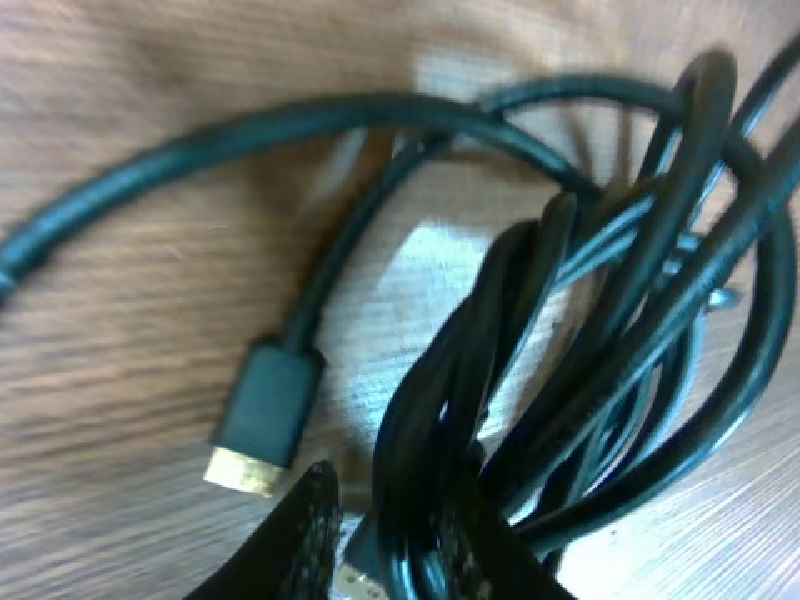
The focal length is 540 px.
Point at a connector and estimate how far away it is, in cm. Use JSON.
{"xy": [259, 432], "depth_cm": 10.4}
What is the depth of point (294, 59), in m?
0.096
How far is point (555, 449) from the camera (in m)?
0.089
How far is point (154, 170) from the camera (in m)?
0.085
